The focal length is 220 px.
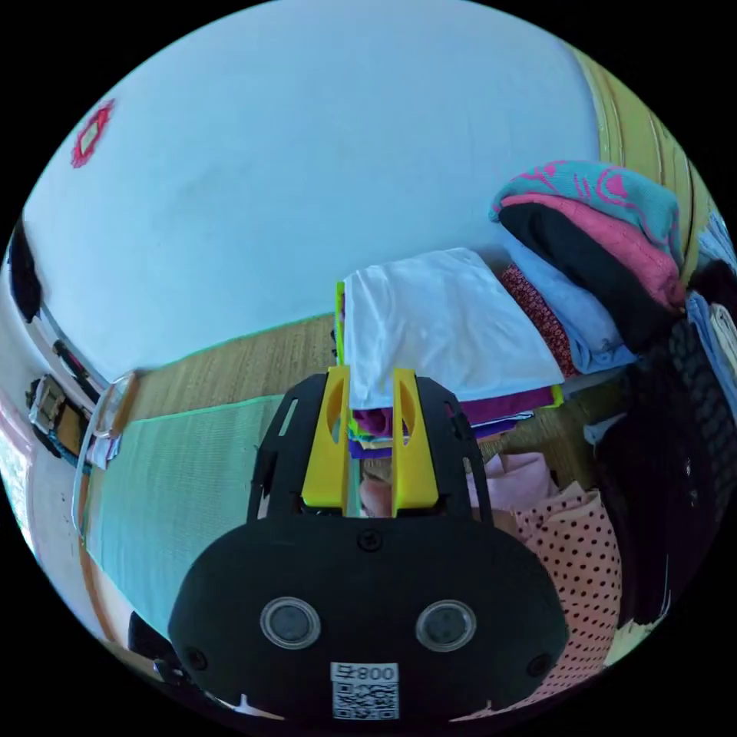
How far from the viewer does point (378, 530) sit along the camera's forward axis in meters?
0.047

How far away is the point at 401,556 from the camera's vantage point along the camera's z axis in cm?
4.1

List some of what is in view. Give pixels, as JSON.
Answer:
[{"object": "folded white t-shirt", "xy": [446, 322]}]
